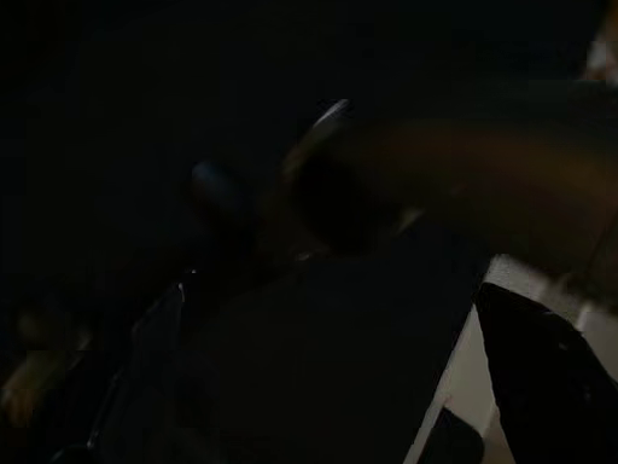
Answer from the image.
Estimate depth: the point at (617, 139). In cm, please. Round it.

16

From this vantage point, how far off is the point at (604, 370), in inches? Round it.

3

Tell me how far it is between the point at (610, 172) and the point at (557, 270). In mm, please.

36

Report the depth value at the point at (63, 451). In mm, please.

66

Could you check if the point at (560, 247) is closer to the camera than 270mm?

yes

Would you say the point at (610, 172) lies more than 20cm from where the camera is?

no

